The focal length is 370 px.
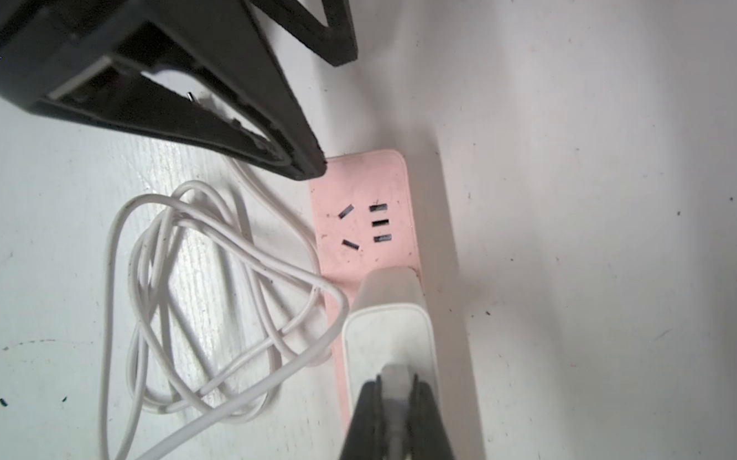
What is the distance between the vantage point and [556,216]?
0.176m

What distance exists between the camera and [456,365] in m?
0.188

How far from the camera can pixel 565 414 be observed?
0.186 m

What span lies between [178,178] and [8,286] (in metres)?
0.100

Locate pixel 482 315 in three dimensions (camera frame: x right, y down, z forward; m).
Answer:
(0.057, 0.038, 0.184)

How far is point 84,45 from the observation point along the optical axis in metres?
0.070

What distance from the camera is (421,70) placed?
173 mm

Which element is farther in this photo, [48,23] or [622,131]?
[622,131]

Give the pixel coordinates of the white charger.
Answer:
(391,321)

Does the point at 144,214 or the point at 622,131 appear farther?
the point at 144,214

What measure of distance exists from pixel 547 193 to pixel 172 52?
0.162 metres

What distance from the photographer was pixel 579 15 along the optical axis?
0.540 feet

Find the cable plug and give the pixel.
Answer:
(395, 374)

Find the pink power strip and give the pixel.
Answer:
(366, 218)

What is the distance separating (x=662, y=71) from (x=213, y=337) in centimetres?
25.1

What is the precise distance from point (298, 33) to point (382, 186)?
0.222 ft

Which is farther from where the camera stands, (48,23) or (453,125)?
(453,125)

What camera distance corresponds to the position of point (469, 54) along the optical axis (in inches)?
6.72

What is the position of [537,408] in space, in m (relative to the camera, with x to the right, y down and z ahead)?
(0.084, 0.081, 0.187)

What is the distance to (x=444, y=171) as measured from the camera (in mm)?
178
